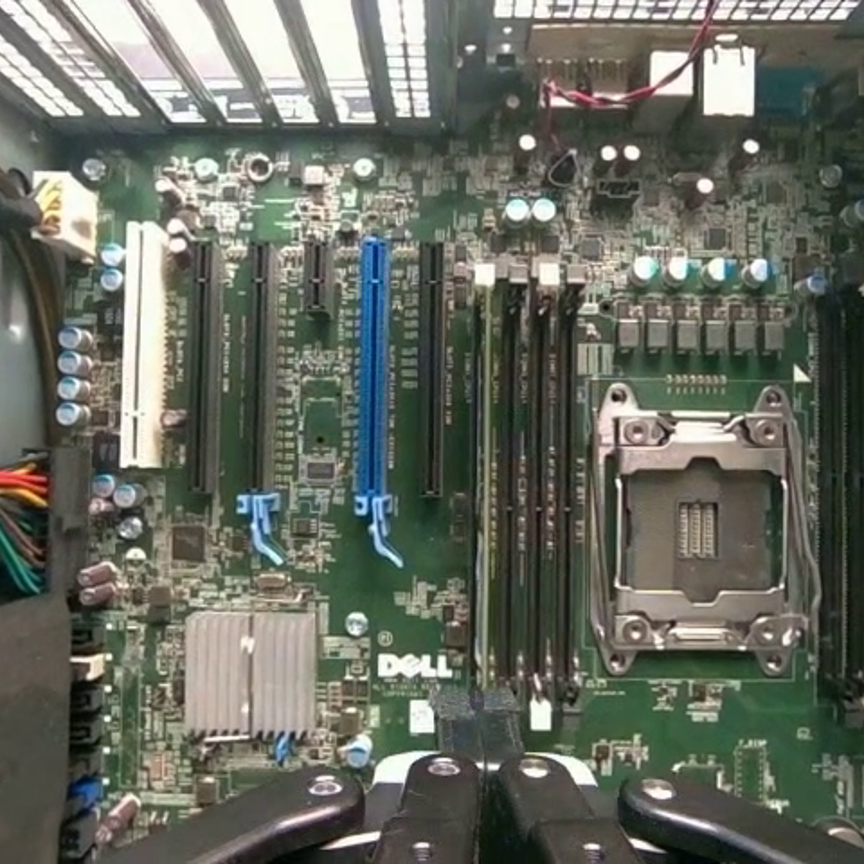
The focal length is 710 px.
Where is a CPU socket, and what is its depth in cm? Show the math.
Position in the image: (690, 485)
Edges: (699, 411), (699, 650)
Span in pixels = 650 - 411 = 239 px
Actual span ≈ 8.5 cm
Distance = focal length · actual span / span in pixels = 710 · 8.5 / 239 = 25.3 cm
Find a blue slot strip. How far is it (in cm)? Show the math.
Position in the image: (371, 503)
Edges: (365, 240), (379, 553)
Span in pixels = √((379 - 365)² + (553 - 240)²) = 313 px
Actual span ≈ 10.9 cm
Distance = focal length · actual span / span in pixels = 710 · 10.9 / 313 = 24.7 cm
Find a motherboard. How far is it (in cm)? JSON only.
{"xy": [551, 413], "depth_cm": 25.6}
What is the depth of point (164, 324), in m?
0.258
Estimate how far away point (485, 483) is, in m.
0.244
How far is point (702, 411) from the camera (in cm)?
25.4
